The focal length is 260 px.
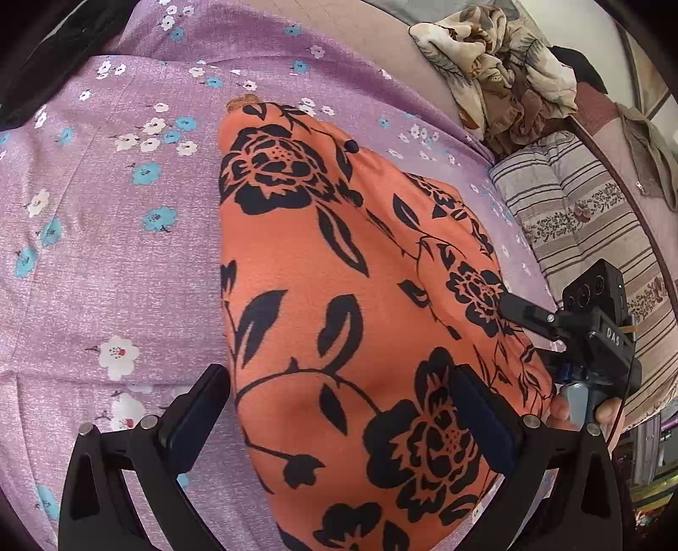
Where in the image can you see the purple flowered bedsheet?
(106, 254)

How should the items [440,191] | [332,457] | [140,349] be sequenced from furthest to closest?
[440,191], [140,349], [332,457]

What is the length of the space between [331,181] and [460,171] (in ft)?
1.342

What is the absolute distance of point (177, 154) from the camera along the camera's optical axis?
155mm

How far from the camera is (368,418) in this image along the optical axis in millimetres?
84

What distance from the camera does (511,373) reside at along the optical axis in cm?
15.7

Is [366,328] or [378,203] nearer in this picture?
[366,328]

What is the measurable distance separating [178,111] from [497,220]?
498 millimetres

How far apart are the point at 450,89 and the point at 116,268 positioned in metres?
0.606

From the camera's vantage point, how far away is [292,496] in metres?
0.067

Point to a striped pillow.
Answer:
[593,237]

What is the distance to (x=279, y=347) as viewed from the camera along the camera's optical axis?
0.272ft

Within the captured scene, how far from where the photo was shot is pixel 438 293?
15.8 cm

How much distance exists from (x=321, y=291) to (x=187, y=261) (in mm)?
92

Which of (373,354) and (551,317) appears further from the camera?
(551,317)

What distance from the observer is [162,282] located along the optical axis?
11.9 cm

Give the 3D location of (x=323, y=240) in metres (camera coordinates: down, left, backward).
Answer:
(-0.019, 0.005, -0.098)

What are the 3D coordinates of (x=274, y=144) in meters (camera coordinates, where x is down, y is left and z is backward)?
(-0.078, 0.034, -0.119)

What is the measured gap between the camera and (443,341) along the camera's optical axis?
11.5 centimetres
